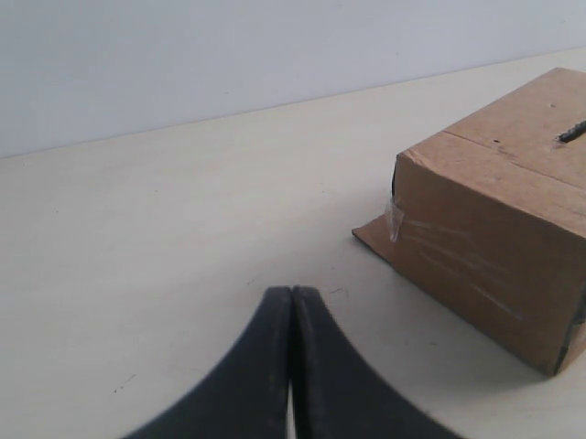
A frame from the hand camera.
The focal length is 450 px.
between the pale tabletop at [138, 256] and point [260, 54] which is further from camera Answer: point [260, 54]
Determine whether point [356, 99] is positioned farther from the camera than point [413, 369]. Answer: yes
Tell me the distance from the viewpoint to point [372, 119]. Report lengths in cm. Answer: 59
Please determine how far apart point [356, 99] and the pale tabletop at [138, 256] are. Report lengths in cm. Answer: 38
Please estimate how far point [413, 369] lies from point [260, 54]. Report lengths in cm. Answer: 46
Tell me the distance from the camera to point [108, 112]. Report lengths in cm. Answer: 63
